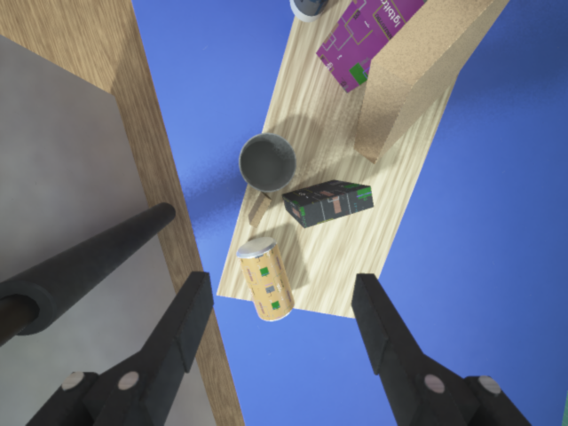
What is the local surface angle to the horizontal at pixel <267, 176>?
0 deg

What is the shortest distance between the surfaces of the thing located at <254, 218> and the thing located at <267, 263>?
34 mm

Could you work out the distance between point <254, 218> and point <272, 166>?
99 mm

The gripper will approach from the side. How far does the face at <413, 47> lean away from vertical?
59 deg

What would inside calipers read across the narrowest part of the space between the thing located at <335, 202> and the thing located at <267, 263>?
48 mm

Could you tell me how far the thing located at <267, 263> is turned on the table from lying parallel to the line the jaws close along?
74 deg

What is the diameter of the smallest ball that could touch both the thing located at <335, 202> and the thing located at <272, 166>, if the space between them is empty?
21 mm

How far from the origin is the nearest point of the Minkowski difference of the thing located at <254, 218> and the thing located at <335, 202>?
25 mm

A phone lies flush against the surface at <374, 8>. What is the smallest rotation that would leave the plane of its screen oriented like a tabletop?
0 deg

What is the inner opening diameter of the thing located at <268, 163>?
73 mm

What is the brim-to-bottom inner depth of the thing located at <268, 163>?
69 mm

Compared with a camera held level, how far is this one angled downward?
74 deg

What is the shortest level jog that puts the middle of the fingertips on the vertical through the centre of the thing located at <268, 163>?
64 mm

